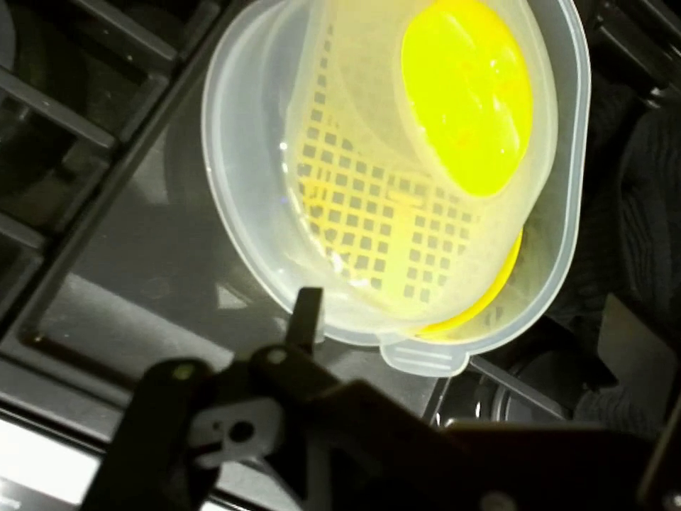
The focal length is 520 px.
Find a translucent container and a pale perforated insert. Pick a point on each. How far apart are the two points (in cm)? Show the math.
Translucent container: pixel (442, 250), depth ~ 23.3 cm
Pale perforated insert: pixel (391, 229), depth ~ 22.4 cm
Difference across the image ~ 2.5 cm
Depth difference = 23.3 - 22.4 = 0.9 cm
Distance = sqrt(difference across the image**2 + depth difference**2) = sqrt(2.5**2 + 0.9**2) = 2.7 cm
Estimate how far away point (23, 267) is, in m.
0.259
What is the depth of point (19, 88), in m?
0.253
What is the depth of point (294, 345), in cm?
12.2
